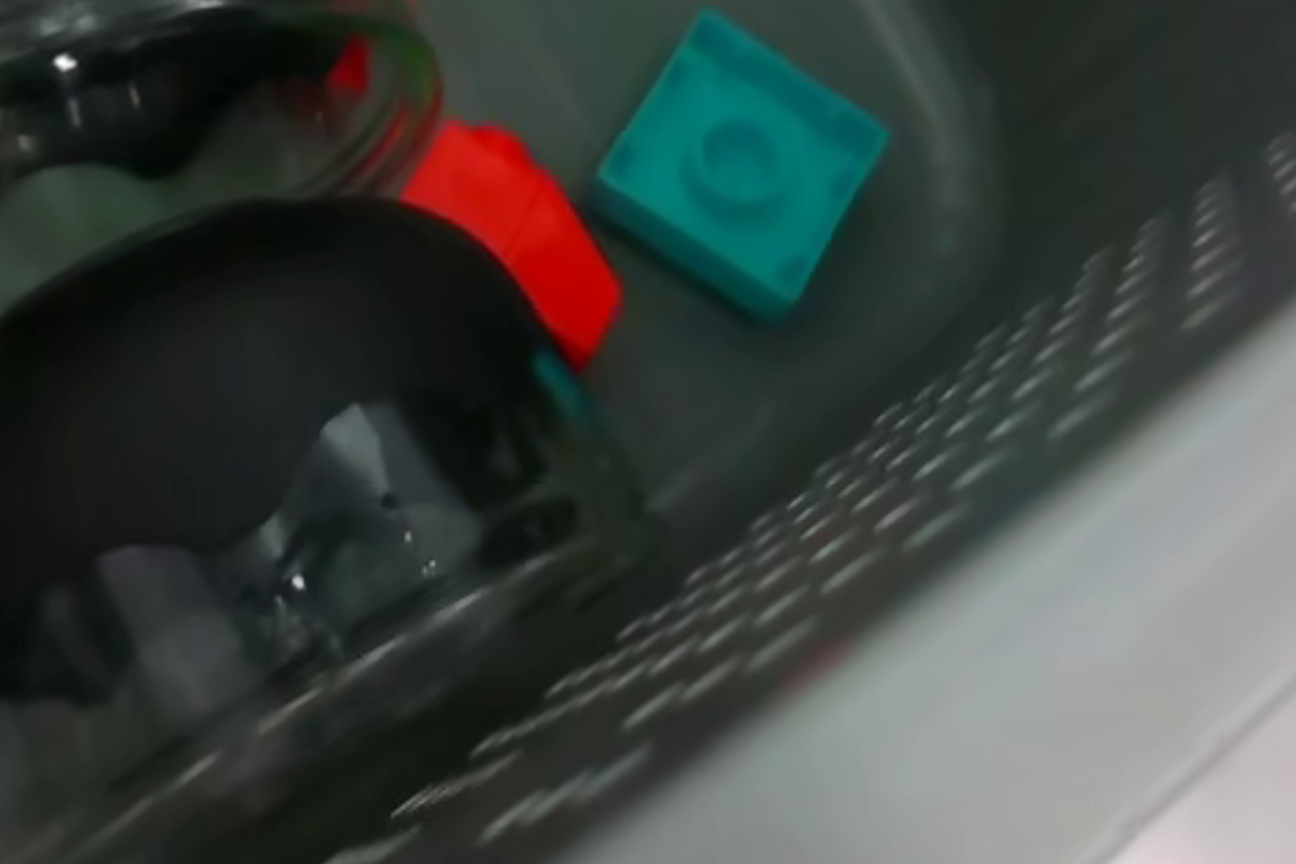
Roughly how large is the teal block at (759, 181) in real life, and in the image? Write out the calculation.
Physical size ≈ 3.2 cm
Opposite edges: (641, 103), (835, 232)
Size in the image = √((835 - 641)² + (232 - 103)²) = 233 px
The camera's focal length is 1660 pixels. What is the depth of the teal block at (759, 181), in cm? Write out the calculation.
Distance from the camera = focal length · physical size / size in the image = 1660 · 3.2 / 233 = 22.8 cm
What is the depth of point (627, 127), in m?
0.23
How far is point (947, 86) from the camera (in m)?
0.25
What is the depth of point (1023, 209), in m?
0.24
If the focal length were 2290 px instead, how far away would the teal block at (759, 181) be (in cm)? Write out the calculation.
Distance from the camera = focal length · physical size / size in the image = 2290 · 3.2 / 233 = 31.5 cm
